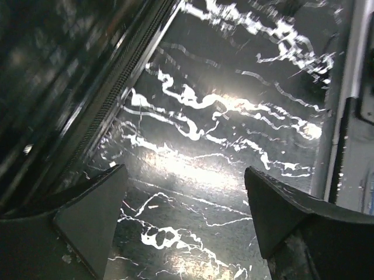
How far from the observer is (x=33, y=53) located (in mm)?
248

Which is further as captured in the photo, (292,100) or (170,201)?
(292,100)

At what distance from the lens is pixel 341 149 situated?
0.333 m

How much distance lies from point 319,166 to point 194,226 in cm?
19.7

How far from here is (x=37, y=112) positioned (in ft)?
0.790

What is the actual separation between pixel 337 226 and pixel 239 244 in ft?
0.791

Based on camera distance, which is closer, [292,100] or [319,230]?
[319,230]

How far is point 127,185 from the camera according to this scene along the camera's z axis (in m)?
0.253

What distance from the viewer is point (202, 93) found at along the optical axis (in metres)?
0.290

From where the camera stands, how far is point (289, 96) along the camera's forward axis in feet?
1.056

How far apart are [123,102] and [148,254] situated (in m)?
0.174

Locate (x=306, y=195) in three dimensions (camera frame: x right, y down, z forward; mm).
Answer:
(50, 23, 96)

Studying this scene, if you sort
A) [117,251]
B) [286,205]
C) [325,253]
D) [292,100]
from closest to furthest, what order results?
[325,253]
[286,205]
[117,251]
[292,100]

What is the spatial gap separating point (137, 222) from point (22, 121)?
16.2cm

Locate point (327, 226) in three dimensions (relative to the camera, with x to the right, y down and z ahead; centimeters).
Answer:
(3.9, 2.3, 6.3)

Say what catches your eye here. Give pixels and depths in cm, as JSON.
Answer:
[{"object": "table", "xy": [233, 116], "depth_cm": 29.6}, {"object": "luggage", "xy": [71, 69], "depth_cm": 25.5}]

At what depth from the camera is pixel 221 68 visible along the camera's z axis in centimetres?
30.1

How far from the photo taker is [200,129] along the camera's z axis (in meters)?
0.283
